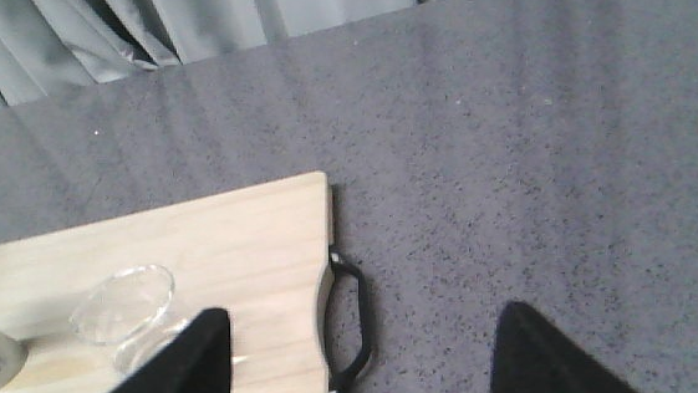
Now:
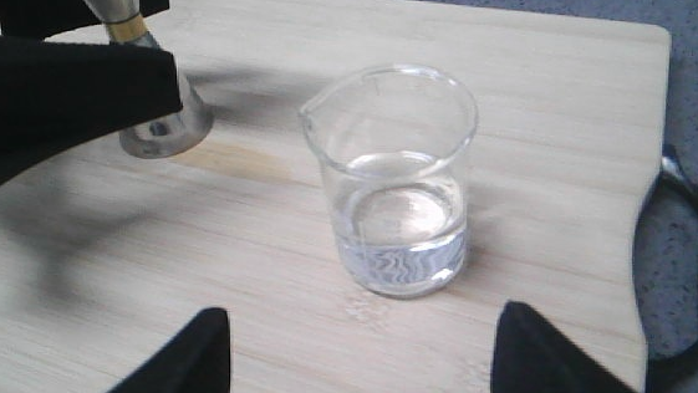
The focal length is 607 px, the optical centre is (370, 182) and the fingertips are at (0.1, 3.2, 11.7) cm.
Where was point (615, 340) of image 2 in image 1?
[309, 373]
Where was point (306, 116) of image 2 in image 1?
[74, 323]
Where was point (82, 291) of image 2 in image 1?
out of view
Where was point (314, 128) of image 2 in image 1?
[80, 330]
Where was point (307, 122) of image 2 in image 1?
[75, 327]
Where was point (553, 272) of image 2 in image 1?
[272, 350]
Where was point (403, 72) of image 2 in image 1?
[124, 275]
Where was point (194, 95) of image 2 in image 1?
[7, 338]
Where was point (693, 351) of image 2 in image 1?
[360, 359]
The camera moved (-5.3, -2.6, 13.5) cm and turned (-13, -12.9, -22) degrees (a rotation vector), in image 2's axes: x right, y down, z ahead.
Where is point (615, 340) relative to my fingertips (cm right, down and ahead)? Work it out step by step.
In image 1: (309, 373)
Lens distortion: small
With the camera's turn undone = (309, 373) rotated by (13, 12.9, 22) degrees = (405, 222)
Shift in x = 405 - 615 = -210 px
Pixels from centre = 405 - 370 = 35 px
Depth = (focal length * move right - pixels from centre * move ahead) / shift = (607 * (-5.3) - 35 * 13.5) / (-210) = (-3217.1 - 472.5) / (-210) = -3689.6 / (-210) = 17.6 cm
Right of the camera = (x - centre x) * depth / focal length = (615 - 370) * 17.6 / 607 = 7.1 cm
Down from the camera = (y - centre y) * depth / focal length = (340 - 182) * 17.6 / 607 = 4.6 cm
From the fingertips = (right, down, depth) - fingertips = (7.1, 4.6, 17.6) - (0.1, 3.2, 11.7) = (7.0, 1.4, 5.9) cm
Between the fingers? no
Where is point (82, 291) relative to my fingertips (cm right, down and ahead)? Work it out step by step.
In image 1: out of view, so can't triangulate
Depth ~ 21.1 cm
Right of the camera = (x - centre x) * depth / focal length = (82 - 370) * 21.1 / 607 = -10.0 cm
Down from the camera = (y - centre y) * depth / focal length = (291 - 182) * 21.1 / 607 = 3.8 cm
From the fingertips = (right, down, depth) - fingertips = (-10.0, 3.8, 21.1) - (0.1, 3.2, 11.7) = (-10.1, 0.6, 9.4) cm
Between the fingers? no
